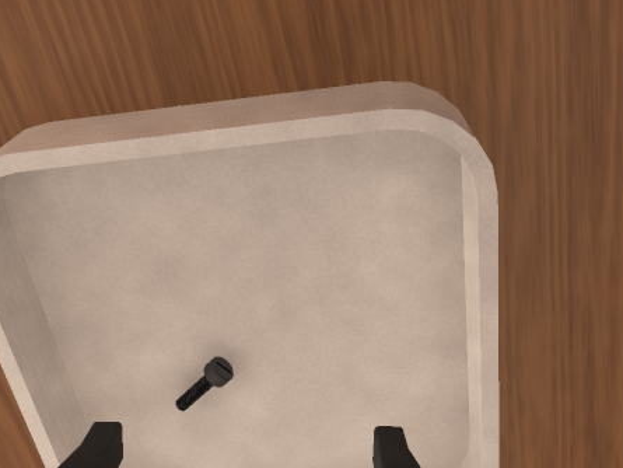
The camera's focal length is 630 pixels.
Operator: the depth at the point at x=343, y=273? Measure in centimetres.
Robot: 16.3 centimetres.
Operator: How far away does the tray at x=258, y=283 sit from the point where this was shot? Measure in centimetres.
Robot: 16.5 centimetres.
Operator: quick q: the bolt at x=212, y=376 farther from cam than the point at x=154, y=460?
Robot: No.
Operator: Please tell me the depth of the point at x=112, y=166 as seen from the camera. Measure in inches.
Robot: 5.9 inches.
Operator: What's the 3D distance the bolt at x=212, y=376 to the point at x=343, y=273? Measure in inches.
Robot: 1.8 inches.
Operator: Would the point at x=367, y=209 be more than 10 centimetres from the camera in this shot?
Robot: Yes.
